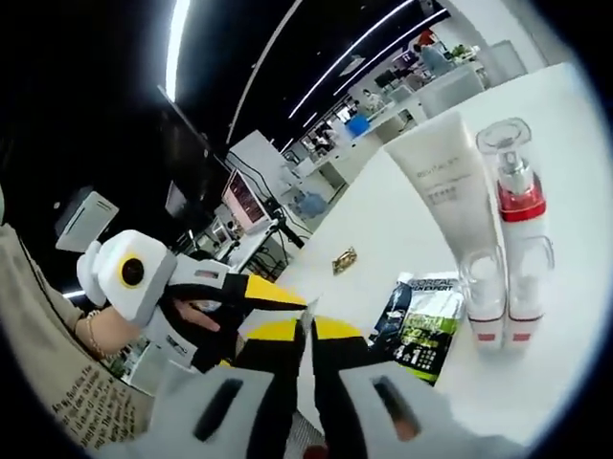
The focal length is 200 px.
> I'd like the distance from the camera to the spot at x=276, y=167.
423.3 centimeters
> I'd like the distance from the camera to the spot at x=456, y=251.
12.6 centimeters
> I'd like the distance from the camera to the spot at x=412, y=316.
20.2 centimeters
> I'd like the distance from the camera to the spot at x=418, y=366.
14.4 centimeters
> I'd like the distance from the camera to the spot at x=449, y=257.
22.2 centimeters
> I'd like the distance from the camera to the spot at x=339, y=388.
4.8 centimeters
